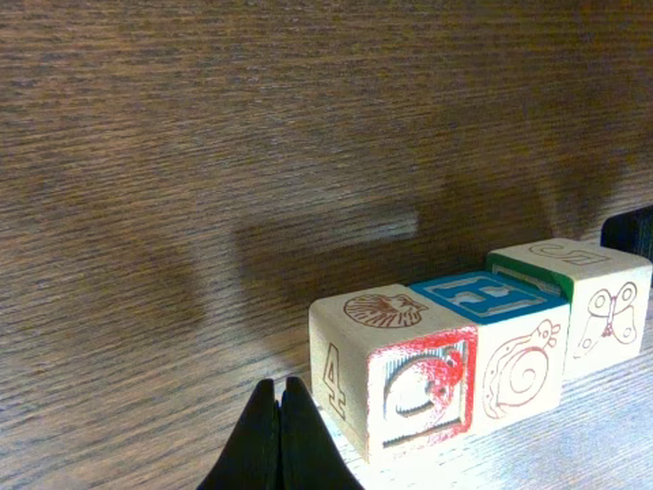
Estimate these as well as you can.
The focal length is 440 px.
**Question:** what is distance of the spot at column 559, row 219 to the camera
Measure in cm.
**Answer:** 15.6cm

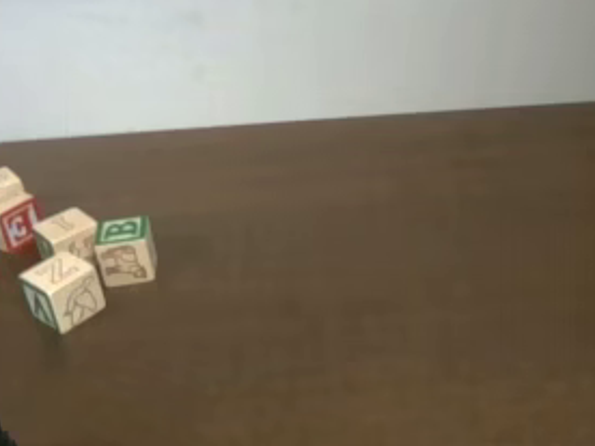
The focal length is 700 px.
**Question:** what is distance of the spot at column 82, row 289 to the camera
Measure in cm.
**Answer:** 40.1cm

